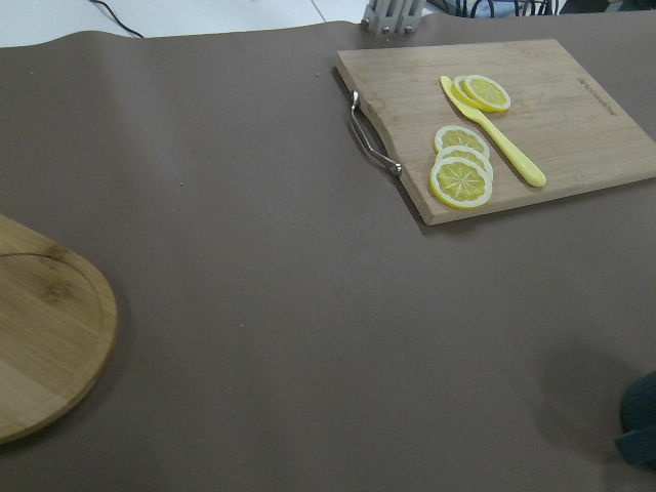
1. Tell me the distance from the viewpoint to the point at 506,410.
Roughly 34 cm from the viewpoint.
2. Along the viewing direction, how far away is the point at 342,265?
Roughly 39 cm.
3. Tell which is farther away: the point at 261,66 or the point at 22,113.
It's the point at 261,66.
